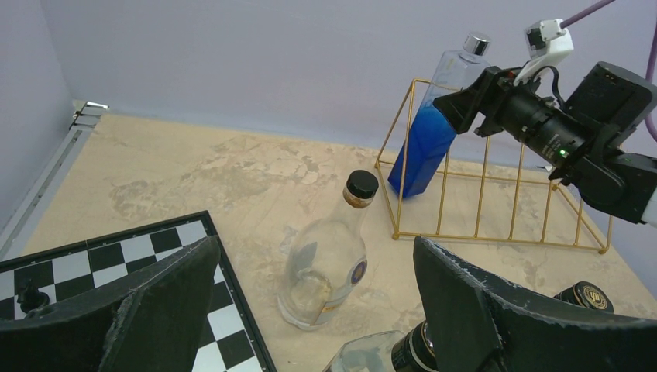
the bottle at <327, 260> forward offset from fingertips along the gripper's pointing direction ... 10 cm
